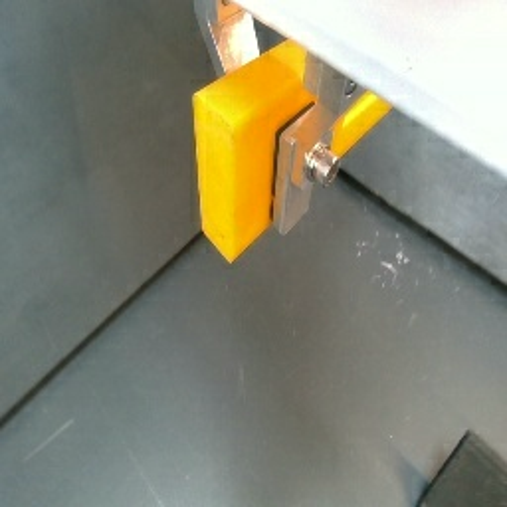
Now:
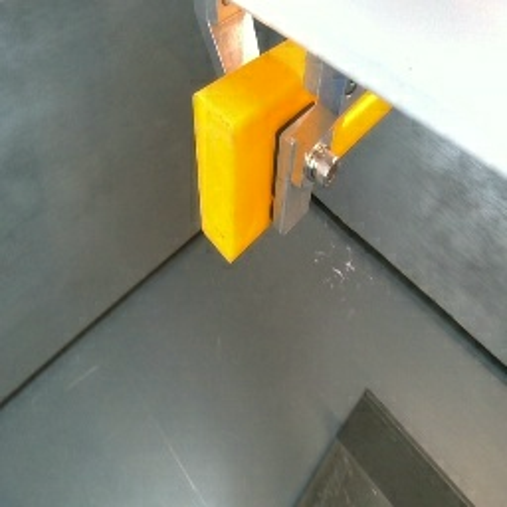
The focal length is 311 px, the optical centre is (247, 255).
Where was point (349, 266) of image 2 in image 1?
[401, 257]
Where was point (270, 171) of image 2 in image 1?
moved
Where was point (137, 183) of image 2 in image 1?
[122, 164]
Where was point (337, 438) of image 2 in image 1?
[424, 501]
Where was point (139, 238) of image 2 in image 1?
[127, 239]
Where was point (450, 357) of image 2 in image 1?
out of view
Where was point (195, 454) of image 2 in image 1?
out of view
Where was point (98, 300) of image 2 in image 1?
[72, 325]
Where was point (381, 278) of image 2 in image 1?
[444, 270]
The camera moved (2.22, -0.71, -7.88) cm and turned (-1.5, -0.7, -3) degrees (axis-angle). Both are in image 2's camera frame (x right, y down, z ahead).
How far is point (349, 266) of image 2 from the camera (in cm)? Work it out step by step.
Same point in image 1: (401, 257)
Lens distortion: small
With the camera's turn undone = (401, 257) rotated by (1.5, 0.7, 3) degrees = (406, 257)
Disparity in x = 406 - 349 = 57 px
Pixels from centre = 406 - 247 = 159 px
Depth = (focal length * move right - pixels from centre * move ahead) / disparity = (311 * 2.22 - 159 * (-7.88)) / 57 = (690.42 - (-1252.92)) / 57 = 1943.34 / 57 = 34.1 cm
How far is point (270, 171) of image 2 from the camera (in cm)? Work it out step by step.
Same point in image 1: it moved, so can't triangulate
Depth by eye ~ 12.2 cm
